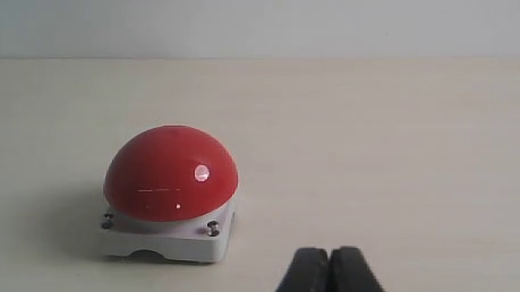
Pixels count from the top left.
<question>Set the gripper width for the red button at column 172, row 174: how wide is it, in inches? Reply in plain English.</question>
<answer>The breadth of the red button at column 172, row 174 is about 3.3 in.</answer>
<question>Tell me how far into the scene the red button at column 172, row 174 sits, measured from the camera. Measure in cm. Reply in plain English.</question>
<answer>The red button at column 172, row 174 is at a depth of 35.5 cm.</answer>
